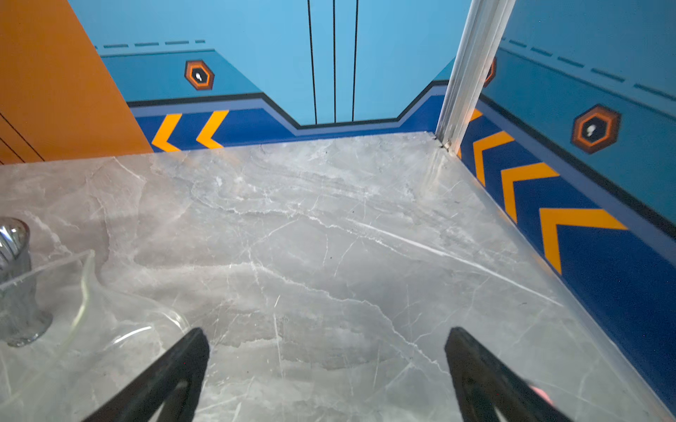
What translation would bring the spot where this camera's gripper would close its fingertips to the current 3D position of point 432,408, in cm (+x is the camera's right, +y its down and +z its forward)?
(7.9, 9.4, 8.5)

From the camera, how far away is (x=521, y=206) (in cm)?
34.9

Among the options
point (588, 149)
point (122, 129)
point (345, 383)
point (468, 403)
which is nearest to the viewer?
point (468, 403)

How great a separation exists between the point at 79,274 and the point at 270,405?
26.0 cm

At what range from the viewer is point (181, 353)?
7.7cm

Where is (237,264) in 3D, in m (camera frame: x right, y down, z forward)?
(-0.104, 0.064, 0.269)

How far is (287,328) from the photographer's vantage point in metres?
0.221

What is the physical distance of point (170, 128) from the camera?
442 millimetres

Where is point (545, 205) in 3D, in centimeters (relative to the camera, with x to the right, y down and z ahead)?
(28.6, 0.1, 31.4)

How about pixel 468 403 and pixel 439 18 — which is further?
pixel 439 18

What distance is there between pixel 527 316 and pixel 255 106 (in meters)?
0.468

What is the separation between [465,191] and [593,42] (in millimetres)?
189

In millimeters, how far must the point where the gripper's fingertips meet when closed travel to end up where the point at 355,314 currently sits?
145

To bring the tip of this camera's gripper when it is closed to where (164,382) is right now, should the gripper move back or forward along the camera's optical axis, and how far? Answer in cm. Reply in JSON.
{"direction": "back", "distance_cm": 2.6}

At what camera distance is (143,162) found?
41.7 cm

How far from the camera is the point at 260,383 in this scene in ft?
0.633

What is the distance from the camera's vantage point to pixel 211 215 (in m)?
0.323

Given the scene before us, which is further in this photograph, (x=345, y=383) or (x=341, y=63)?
(x=341, y=63)

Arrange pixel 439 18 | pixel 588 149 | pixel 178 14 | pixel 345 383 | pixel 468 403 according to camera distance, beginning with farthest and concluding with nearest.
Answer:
pixel 439 18, pixel 178 14, pixel 588 149, pixel 345 383, pixel 468 403

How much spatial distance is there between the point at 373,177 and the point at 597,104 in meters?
0.254

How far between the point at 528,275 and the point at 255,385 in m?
0.286

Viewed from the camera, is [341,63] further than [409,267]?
Yes

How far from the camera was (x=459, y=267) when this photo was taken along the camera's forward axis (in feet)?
0.853

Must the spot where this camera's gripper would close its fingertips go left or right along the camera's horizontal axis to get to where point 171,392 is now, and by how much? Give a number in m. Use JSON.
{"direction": "left", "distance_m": 0.048}

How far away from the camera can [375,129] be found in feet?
1.602

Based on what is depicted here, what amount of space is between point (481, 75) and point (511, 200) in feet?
0.655

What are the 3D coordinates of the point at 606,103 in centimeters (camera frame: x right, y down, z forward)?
(28.3, -9.7, 24.3)
